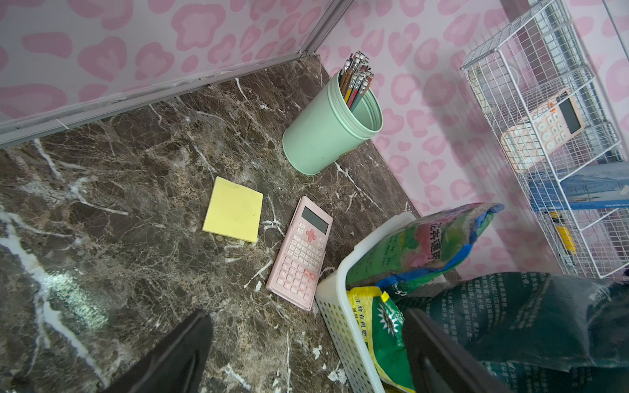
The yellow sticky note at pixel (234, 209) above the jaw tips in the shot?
yes
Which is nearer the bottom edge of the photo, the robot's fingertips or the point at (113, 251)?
the robot's fingertips
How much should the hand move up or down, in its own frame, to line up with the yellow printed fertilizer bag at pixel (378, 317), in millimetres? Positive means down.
+158
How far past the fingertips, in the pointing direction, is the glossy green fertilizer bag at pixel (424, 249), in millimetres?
147
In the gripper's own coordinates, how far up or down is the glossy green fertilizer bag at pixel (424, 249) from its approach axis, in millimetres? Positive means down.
+85
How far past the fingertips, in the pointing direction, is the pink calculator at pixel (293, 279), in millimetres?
182
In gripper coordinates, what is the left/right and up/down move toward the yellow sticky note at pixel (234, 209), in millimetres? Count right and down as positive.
[-105, +73]
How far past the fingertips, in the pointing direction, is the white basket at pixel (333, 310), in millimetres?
148
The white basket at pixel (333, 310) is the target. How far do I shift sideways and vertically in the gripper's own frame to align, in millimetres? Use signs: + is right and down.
[+37, +189]
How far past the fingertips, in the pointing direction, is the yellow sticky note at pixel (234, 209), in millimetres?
215
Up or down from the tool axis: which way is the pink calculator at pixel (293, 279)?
down
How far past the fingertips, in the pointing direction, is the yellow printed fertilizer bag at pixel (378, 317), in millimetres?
115
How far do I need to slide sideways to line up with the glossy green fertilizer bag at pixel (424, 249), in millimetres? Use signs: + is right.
+142
